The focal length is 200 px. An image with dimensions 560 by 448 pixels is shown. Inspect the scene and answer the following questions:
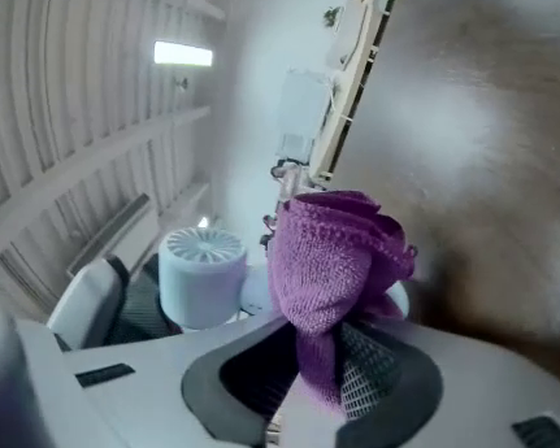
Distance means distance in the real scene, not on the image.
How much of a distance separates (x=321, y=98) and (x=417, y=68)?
77.2 centimetres

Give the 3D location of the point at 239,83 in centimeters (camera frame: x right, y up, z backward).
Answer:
(-76.2, 236.2, -292.5)

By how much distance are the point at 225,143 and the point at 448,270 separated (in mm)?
4056

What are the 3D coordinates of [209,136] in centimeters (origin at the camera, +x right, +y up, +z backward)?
(-138.9, 164.6, -356.7)

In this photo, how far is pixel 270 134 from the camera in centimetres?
344.1

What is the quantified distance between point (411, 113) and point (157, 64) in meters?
3.149

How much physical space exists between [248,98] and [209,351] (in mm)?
3773

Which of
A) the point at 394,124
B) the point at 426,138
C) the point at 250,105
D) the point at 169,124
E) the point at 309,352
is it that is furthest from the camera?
the point at 250,105

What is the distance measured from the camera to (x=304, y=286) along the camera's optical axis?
85 mm

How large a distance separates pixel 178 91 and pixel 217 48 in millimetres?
979

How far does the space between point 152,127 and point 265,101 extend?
74.28 inches

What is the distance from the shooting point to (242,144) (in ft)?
11.890

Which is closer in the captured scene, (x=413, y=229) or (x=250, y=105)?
(x=413, y=229)

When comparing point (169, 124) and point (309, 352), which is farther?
point (169, 124)

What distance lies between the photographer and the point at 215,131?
3.496 meters

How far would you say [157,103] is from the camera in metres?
2.291

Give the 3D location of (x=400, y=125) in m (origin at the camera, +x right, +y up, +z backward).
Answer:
(0.130, 0.109, -0.174)

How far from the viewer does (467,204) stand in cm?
8.4

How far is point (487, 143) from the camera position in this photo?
0.227 feet

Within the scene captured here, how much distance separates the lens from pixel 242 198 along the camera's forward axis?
14.386 ft

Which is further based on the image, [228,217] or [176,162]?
[228,217]

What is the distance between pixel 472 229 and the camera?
0.078 meters

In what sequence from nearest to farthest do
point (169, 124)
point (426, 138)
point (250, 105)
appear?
point (426, 138) < point (169, 124) < point (250, 105)
